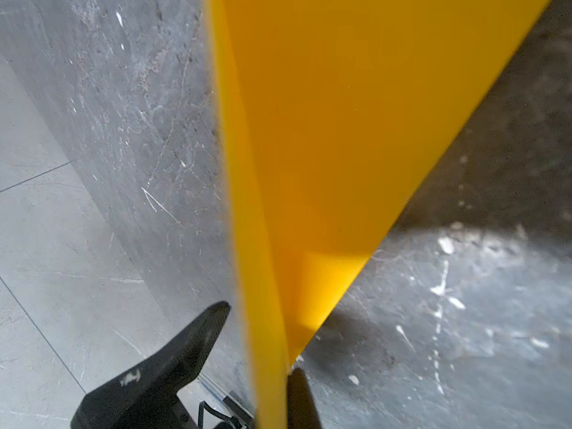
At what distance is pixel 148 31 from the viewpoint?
14.8 centimetres

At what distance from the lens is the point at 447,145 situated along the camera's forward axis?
7.5cm

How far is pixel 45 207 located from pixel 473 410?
2.300 ft

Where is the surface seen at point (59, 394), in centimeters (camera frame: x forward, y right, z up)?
(59.2, -41.4, -30.7)

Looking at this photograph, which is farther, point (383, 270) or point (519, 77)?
point (383, 270)

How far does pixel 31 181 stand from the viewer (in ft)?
1.90

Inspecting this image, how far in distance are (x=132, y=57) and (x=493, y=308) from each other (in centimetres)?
19.8

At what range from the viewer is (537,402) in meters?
0.10

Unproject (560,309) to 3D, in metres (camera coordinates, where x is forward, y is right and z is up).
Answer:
(0.077, 0.067, -0.022)

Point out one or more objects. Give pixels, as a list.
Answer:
- sheet (344, 90)

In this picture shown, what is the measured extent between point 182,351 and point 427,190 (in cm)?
13.0

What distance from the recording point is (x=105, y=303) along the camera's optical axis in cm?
63.6

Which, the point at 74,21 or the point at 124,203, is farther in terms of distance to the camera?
the point at 124,203

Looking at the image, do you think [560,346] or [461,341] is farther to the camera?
[461,341]

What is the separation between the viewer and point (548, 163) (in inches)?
2.51

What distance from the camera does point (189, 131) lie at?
0.17 meters

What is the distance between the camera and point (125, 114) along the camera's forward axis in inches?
8.88

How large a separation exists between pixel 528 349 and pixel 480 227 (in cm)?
3.8
